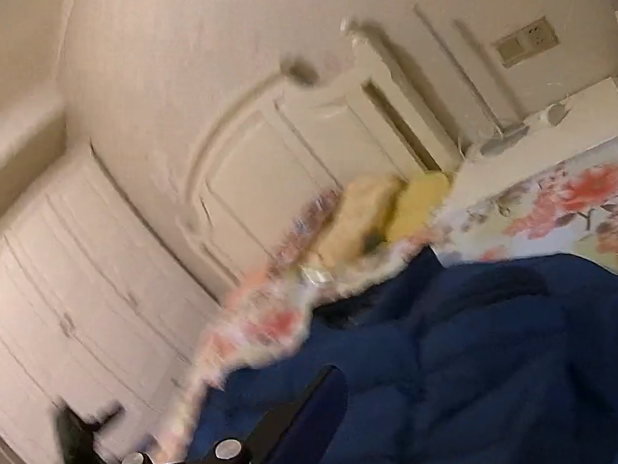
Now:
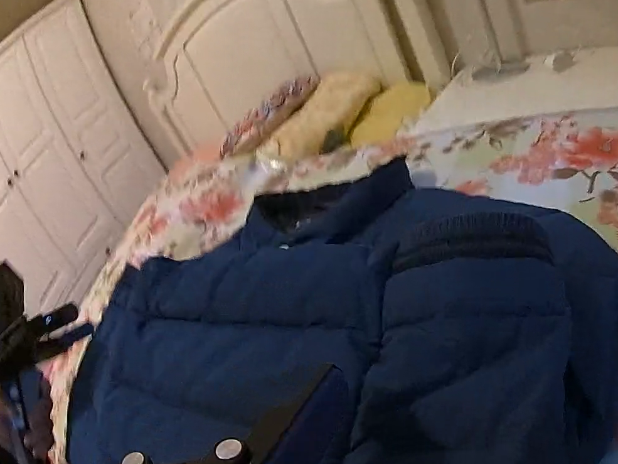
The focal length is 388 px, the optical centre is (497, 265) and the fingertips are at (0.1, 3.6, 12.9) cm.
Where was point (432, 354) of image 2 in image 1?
[458, 385]
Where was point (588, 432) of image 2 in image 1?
[604, 424]
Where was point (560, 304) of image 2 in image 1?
[556, 327]
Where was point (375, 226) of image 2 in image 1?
[416, 307]
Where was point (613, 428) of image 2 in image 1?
out of view
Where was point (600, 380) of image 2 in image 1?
[609, 382]
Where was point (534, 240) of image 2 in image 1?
[527, 285]
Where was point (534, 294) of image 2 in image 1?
[533, 325]
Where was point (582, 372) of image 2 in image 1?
[591, 378]
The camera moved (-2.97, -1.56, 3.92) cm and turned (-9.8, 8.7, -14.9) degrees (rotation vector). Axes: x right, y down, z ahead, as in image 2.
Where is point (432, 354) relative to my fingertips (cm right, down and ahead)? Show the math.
Match in image 1: (458, 385)
Lens distortion: small
Corrected for the turn = (458, 385) rotated by (9.8, -8.7, 14.9) degrees = (379, 297)
Shift in y = 297 - 354 = -57 px
Pixels from centre = 297 - 265 = 32 px
Depth = (focal length * move down - pixels from centre * move ahead) / shift = (388 * (-1.56) - 32 * 3.92) / (-57) = (-605.28 - 125.44) / (-57) = -730.72 / (-57) = 12.8 cm
Right of the camera = (x - centre x) * depth / focal length = (432 - 497) * 12.8 / 388 = -2.1 cm
Down from the camera = (y - centre y) * depth / focal length = (354 - 265) * 12.8 / 388 = 2.9 cm
Offset = (right, down, depth) - fingertips = (-2.1, 2.9, 12.8) - (0.1, 3.6, 12.9) = (-2.2, -0.7, -0.1) cm
Between the fingers? maybe
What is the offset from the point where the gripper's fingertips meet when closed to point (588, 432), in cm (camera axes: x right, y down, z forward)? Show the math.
Match in image 1: (604, 424)
Lens distortion: large, but it has little effect on this depth
Corrected for the turn = (604, 424) rotated by (9.8, -8.7, 14.9) degrees = (507, 362)
Shift in x = 507 - 588 = -81 px
Pixels from centre = 507 - 497 = 10 px
Depth = (focal length * move right - pixels from centre * move ahead) / shift = (388 * (-2.97) - 10 * 3.92) / (-81) = (-1152.36 - 39.2) / (-81) = -1191.56 / (-81) = 14.7 cm
Right of the camera ~ 3.7 cm
Down from the camera ~ 6.9 cm
Offset = (right, down, depth) - fingertips = (3.7, 6.9, 14.7) - (0.1, 3.6, 12.9) = (3.6, 3.3, 1.8) cm
Between the fingers? no
